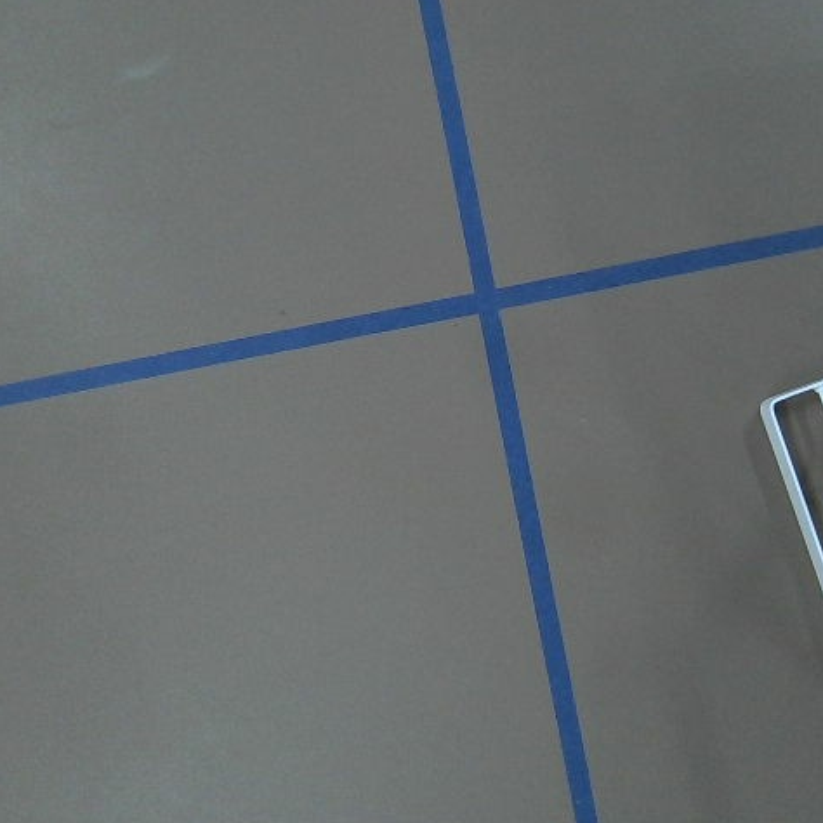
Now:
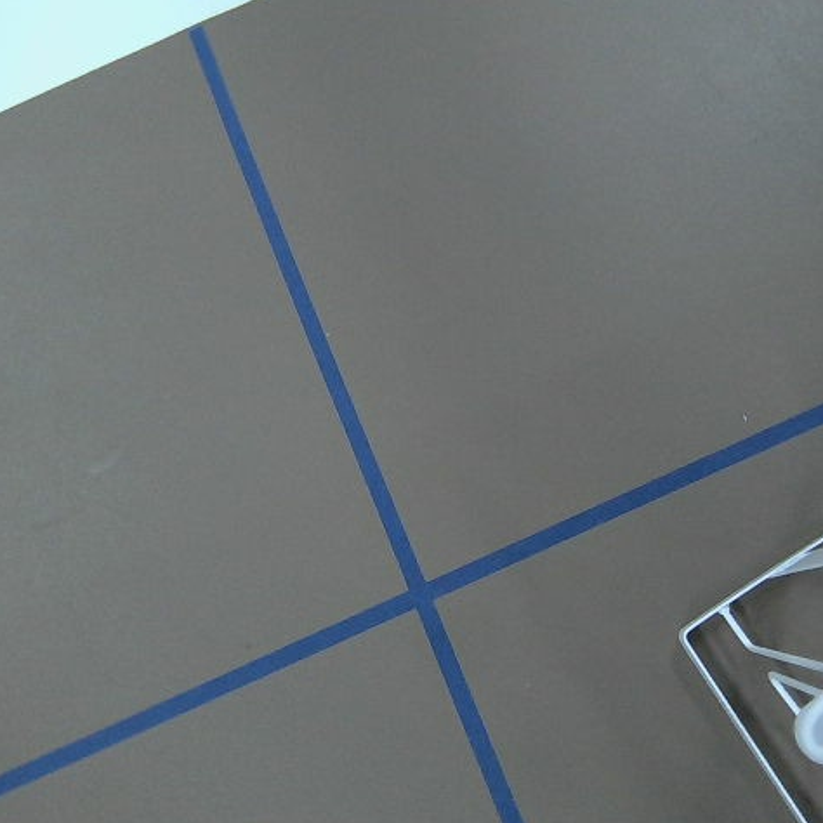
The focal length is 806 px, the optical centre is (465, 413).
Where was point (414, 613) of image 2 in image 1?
[475, 318]
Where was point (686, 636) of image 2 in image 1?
[773, 406]
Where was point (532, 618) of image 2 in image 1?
[605, 353]
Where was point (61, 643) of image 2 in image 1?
[71, 264]
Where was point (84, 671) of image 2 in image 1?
[93, 299]
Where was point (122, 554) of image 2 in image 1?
[153, 179]
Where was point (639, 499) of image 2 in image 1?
[758, 250]
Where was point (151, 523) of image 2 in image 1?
[193, 151]
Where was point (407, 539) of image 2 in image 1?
[485, 235]
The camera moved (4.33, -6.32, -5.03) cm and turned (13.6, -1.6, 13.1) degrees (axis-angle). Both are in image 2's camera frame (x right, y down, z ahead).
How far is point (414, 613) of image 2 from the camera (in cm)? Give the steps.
Same point in image 1: (475, 318)
Lens distortion: small
Without the rotation = (475, 318) rotated by (-13.6, 1.6, -13.1) degrees = (498, 506)
Shift in y = 506 - 613 = -107 px
Pixels from centre = 506 - 413 = 93 px
Depth = (focal length * move down - pixels from centre * move ahead) / shift = (806 * (-6.32) - 93 * (-5.03)) / (-107) = (-5093.92 - (-467.79)) / (-107) = -4626.13 / (-107) = 43.2 cm
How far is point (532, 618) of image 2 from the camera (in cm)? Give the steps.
Same point in image 1: (605, 353)
Lens distortion: small
Without the rotation = (605, 353) rotated by (-13.6, 1.6, -13.1) degrees = (634, 511)
Shift in y = 511 - 618 = -107 px
Pixels from centre = 511 - 413 = 98 px
Depth = (focal length * move down - pixels from centre * move ahead) / shift = (806 * (-6.32) - 98 * (-5.03)) / (-107) = (-5093.92 - (-492.94)) / (-107) = -4600.98 / (-107) = 43.0 cm
